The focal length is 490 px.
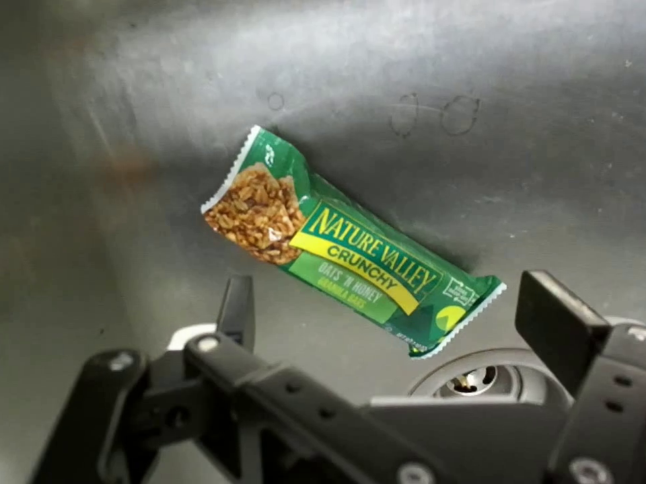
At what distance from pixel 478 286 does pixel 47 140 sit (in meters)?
0.19

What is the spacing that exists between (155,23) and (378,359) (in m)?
0.20

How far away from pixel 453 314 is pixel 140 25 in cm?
18.2

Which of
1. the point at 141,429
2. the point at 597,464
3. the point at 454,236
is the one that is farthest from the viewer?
the point at 454,236

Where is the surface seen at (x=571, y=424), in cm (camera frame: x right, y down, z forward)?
(3.9, 2.9, 8.0)

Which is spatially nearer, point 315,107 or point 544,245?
point 315,107

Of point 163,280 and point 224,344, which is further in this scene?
point 163,280

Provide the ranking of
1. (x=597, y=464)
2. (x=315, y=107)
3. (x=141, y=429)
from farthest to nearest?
1. (x=315, y=107)
2. (x=141, y=429)
3. (x=597, y=464)

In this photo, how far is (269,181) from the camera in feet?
0.67

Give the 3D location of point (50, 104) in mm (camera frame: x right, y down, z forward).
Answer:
(-100, -51, 174)

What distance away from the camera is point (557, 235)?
0.787 feet

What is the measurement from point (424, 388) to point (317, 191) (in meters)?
0.14

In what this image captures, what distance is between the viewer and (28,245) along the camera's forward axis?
0.15m

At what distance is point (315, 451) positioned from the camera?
0.08m

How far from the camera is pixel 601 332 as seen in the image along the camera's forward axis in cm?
12.4

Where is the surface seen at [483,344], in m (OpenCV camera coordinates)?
(0.085, 0.054, 0.267)

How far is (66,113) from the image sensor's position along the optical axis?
18.5 cm

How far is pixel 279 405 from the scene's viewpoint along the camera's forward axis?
0.281 feet

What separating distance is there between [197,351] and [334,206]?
4.37 inches

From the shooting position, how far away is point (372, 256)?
21.3 cm

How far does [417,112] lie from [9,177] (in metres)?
0.16

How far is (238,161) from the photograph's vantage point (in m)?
0.20
